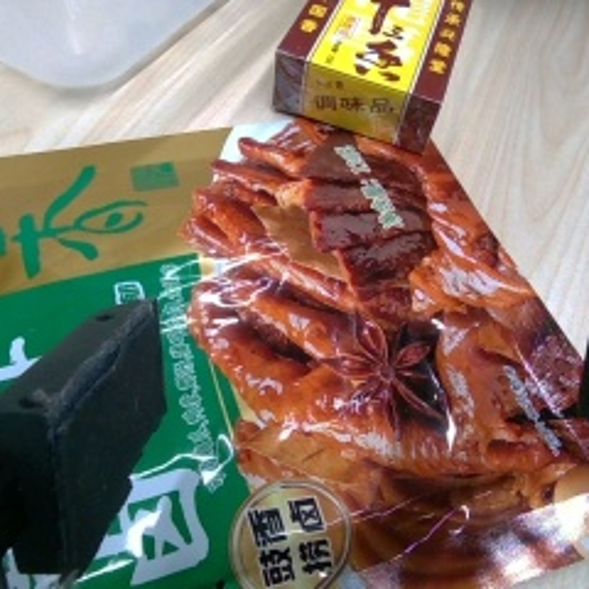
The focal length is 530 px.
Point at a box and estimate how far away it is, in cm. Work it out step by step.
Position in the image: (366, 50)
Edges: (291, 30), (448, 78)
Size in pixels = √((448 − 291)² + (78 − 30)²) = 164 px
True size ≈ 5.7 cm
Depth = focal length × true size ÷ size in pixels = 530 × 5.7 ÷ 164 = 18.4 cm
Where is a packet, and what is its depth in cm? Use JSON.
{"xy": [374, 455], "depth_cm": 12.5}
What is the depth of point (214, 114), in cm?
19.5
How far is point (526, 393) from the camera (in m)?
0.142
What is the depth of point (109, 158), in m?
0.175
